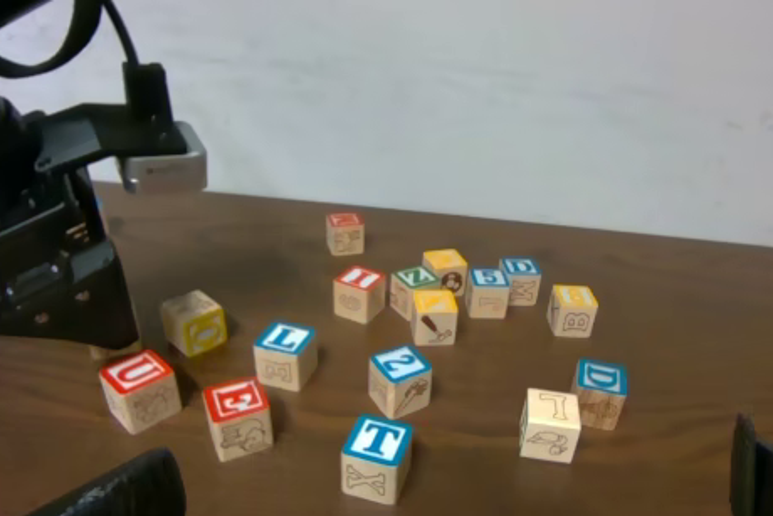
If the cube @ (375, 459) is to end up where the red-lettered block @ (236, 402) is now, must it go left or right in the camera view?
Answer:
left
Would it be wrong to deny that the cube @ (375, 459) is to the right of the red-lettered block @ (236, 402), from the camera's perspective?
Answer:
yes
